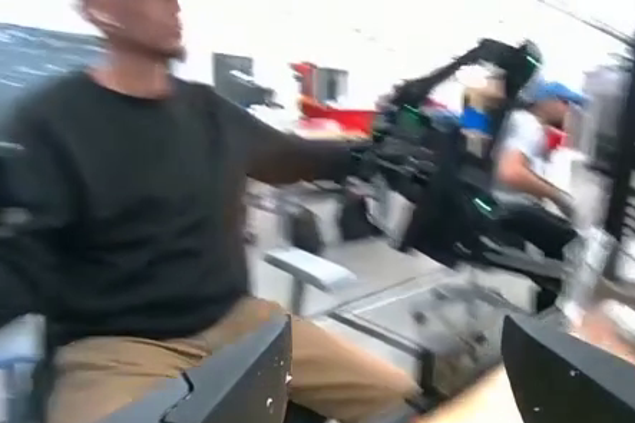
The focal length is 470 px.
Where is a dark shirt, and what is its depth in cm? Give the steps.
Position in the image: (113, 255)
Edge pixels: (142, 337), (149, 99)
Size in pixels = √((149 - 142)² + (337 - 99)²) = 238 px
Actual size ≈ 36.4 cm
Distance from the camera = focal length · actual size / size in pixels = 470 · 36.4 / 238 = 71.9 cm
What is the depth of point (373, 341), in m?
2.301
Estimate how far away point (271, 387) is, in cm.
8.8
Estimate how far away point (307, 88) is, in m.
3.630
